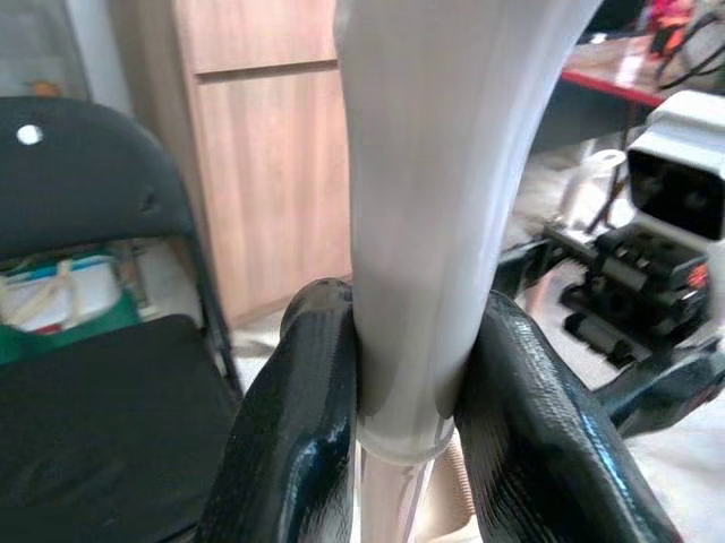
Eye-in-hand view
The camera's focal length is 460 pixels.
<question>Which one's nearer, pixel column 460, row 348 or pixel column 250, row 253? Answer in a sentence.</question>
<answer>Of the two, pixel column 460, row 348 and pixel column 250, row 253, the one nearest the camera is pixel column 460, row 348.</answer>
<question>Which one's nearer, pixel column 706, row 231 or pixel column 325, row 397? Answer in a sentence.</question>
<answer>Of the two, pixel column 706, row 231 and pixel column 325, row 397, the one nearest the camera is pixel column 325, row 397.</answer>
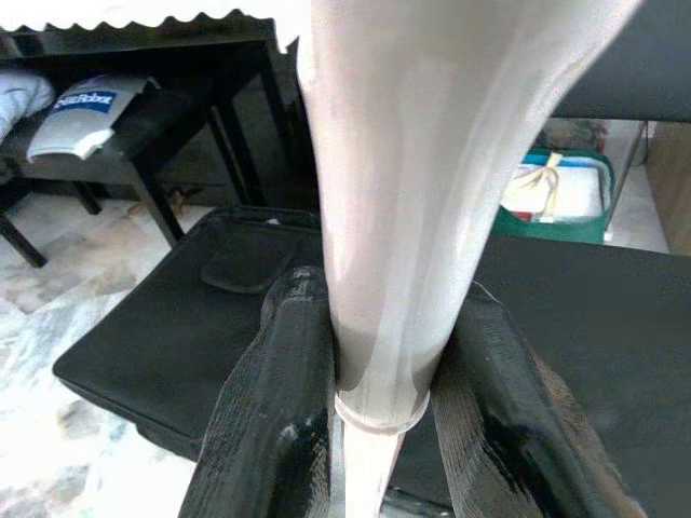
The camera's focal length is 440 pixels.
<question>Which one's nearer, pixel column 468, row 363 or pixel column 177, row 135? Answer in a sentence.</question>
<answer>Of the two, pixel column 468, row 363 and pixel column 177, row 135, the one nearest the camera is pixel column 468, row 363.</answer>
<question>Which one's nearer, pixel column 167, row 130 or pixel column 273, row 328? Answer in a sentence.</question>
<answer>Of the two, pixel column 167, row 130 and pixel column 273, row 328, the one nearest the camera is pixel column 273, row 328.</answer>
